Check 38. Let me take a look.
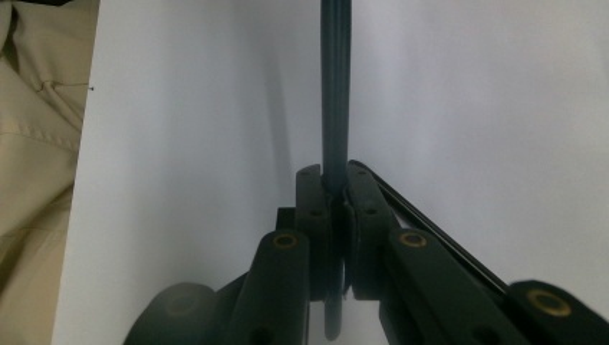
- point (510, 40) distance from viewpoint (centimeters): 16.8
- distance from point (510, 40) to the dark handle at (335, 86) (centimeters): 14.6
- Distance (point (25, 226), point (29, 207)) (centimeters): 1.3
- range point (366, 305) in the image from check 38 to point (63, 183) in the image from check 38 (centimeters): 22.4
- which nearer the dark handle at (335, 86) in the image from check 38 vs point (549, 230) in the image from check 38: dark handle at (335, 86) in the image from check 38
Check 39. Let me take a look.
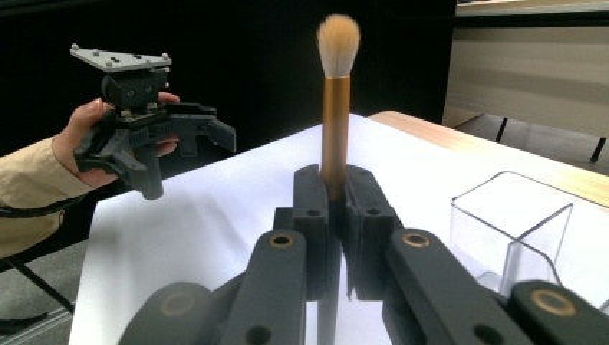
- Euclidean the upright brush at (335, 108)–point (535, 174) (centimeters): 42.8
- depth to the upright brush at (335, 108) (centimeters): 9.1
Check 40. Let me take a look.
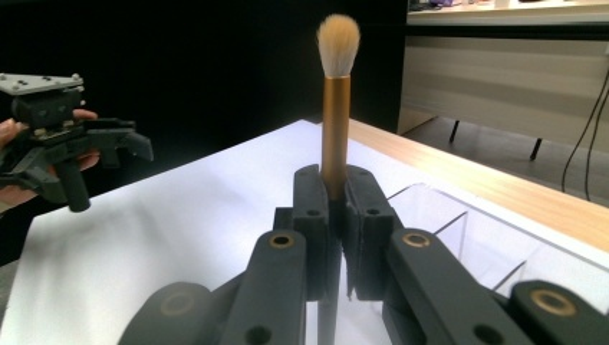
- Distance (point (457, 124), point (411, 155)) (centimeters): 162.2
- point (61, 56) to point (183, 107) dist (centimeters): 32.6
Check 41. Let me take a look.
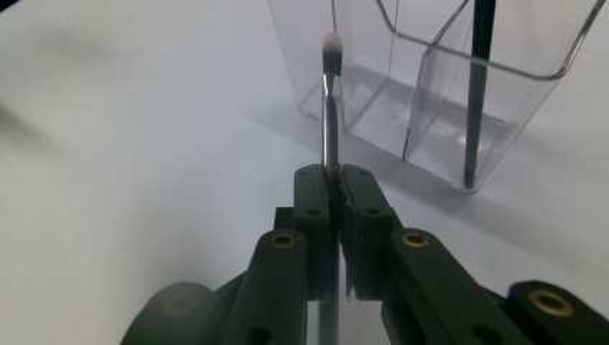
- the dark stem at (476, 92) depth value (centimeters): 11.5
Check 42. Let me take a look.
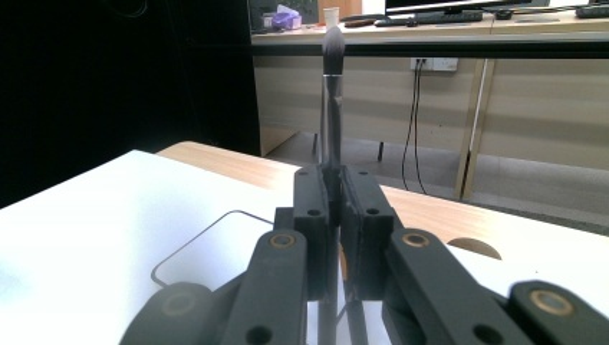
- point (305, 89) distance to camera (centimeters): 157.6
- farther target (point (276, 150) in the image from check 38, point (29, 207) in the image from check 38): point (29, 207) in the image from check 38
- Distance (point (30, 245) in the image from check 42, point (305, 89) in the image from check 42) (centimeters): 136.4
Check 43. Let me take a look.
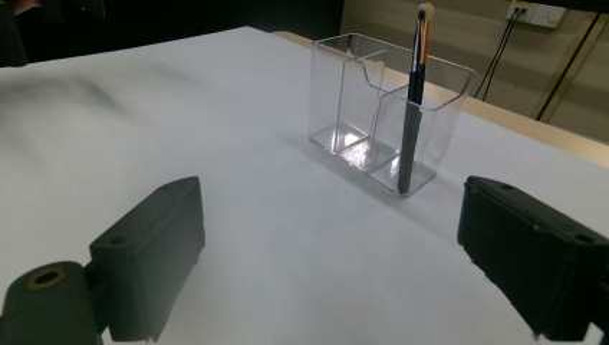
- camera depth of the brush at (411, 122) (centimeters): 22.9
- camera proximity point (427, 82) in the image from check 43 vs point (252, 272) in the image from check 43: point (252, 272) in the image from check 43
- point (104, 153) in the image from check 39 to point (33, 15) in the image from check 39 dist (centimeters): 88.7
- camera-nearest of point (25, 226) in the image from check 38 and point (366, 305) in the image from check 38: point (366, 305) in the image from check 38
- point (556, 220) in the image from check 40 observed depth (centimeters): 34.7
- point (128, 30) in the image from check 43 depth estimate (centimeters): 85.6
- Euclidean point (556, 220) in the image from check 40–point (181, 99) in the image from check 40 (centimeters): 97.6
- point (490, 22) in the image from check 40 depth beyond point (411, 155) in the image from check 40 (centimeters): 46.0
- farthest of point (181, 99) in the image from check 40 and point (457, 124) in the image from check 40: point (457, 124) in the image from check 40
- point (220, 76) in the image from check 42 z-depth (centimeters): 132.8
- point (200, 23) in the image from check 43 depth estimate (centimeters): 98.7
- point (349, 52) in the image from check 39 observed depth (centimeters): 8.6
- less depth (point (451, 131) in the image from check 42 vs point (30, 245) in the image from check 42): point (30, 245) in the image from check 42
